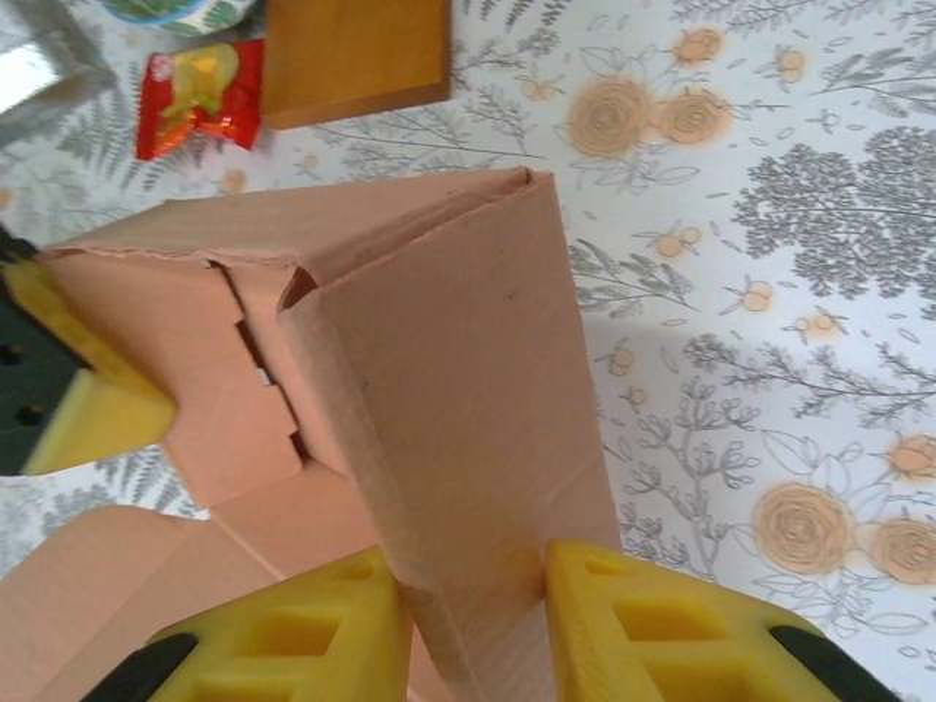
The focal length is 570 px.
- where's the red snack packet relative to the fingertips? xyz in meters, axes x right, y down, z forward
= (-0.171, -0.198, 0.261)
